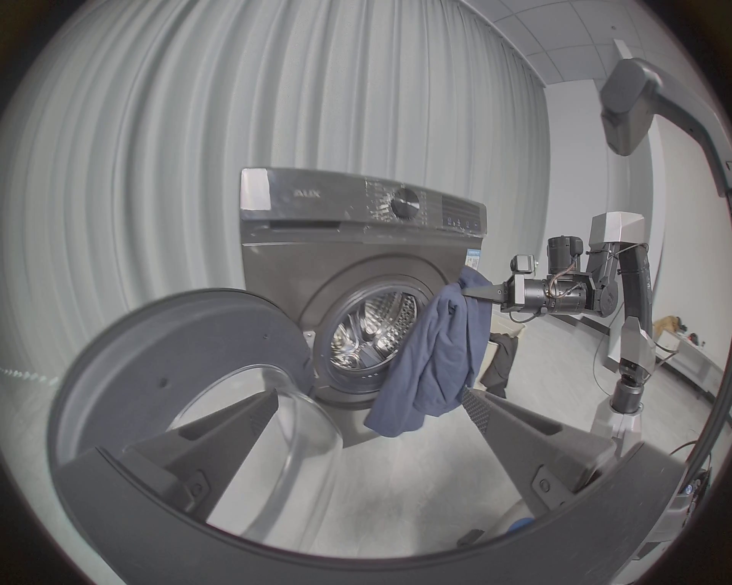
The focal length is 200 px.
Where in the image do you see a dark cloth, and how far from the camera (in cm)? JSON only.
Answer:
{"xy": [503, 362], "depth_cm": 66.8}

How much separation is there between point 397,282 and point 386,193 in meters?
0.192

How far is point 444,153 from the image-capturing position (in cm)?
94.9

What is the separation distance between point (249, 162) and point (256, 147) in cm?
6.2

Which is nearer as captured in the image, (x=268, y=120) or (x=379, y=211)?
(x=379, y=211)

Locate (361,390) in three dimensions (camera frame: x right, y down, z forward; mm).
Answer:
(-9, 273, 513)

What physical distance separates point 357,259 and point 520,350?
5.047 ft

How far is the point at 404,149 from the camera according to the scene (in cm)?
88.8

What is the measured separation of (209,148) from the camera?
515 mm

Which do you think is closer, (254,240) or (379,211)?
(254,240)

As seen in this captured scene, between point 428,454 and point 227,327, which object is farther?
point 428,454

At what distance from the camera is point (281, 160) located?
66.3 centimetres

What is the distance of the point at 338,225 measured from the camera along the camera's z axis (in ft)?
1.099

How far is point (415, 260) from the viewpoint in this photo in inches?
17.23

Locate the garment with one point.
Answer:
(437, 354)

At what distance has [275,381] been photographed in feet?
0.805

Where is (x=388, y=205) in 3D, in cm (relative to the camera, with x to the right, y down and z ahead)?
(4.4, -16.5, 35.5)

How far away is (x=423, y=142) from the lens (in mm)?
855

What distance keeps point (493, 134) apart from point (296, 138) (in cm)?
136.0
